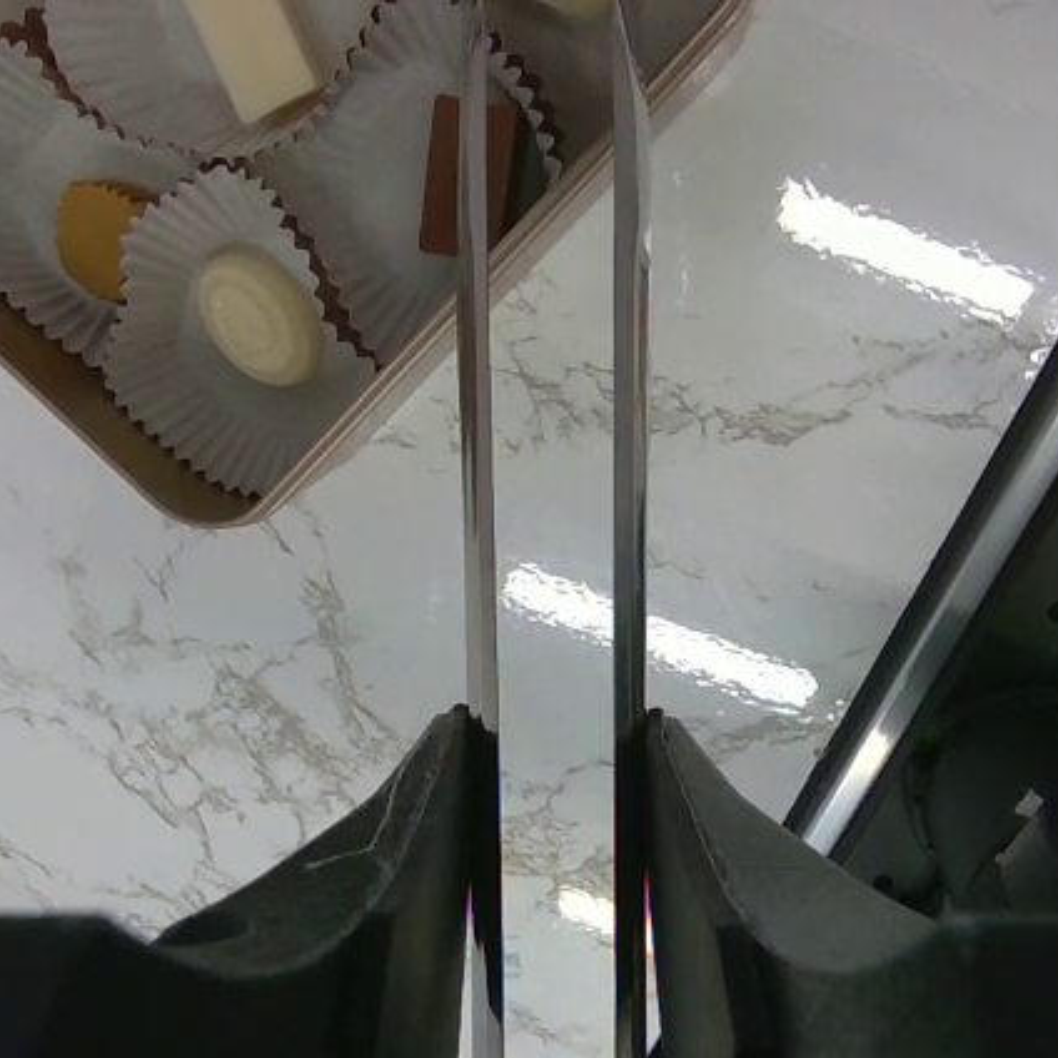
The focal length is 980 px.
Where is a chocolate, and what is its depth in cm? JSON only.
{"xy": [253, 313], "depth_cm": 25.6}
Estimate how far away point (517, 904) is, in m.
0.337
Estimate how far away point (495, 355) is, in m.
0.267
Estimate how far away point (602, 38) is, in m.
0.229
